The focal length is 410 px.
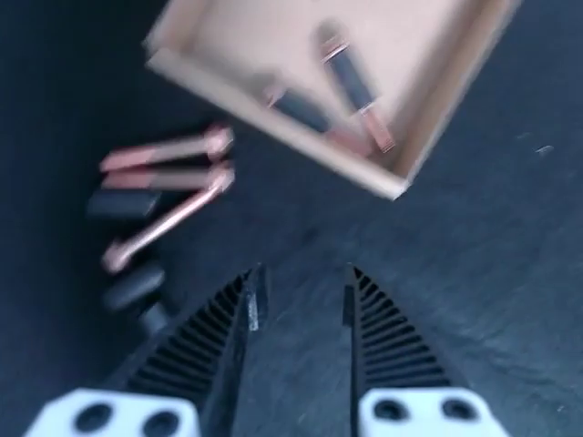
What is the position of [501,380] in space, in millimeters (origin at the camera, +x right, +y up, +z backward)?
(140, -113, -288)

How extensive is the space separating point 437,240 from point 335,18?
15.5 cm

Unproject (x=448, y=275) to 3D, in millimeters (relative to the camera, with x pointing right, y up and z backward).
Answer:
(99, -38, -276)

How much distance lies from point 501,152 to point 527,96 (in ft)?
0.130

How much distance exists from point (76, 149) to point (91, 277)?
0.259ft

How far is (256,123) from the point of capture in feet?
0.839

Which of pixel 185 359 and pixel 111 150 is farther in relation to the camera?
pixel 111 150

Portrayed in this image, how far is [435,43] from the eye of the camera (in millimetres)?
258

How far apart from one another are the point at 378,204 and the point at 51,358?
231 millimetres

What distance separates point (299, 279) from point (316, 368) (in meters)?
0.062

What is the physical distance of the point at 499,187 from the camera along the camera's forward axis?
27.2cm

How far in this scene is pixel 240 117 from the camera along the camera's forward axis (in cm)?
25.5

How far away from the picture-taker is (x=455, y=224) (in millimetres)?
273

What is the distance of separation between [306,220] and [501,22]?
172mm

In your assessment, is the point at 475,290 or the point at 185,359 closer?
the point at 185,359

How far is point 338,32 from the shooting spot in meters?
0.253

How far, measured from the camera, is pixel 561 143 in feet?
0.892

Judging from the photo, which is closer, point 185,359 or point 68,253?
point 185,359

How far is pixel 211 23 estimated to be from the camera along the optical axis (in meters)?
0.246

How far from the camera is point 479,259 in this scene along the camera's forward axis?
276 mm

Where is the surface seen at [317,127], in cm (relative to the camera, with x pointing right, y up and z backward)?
(1.0, 5.6, -25.5)
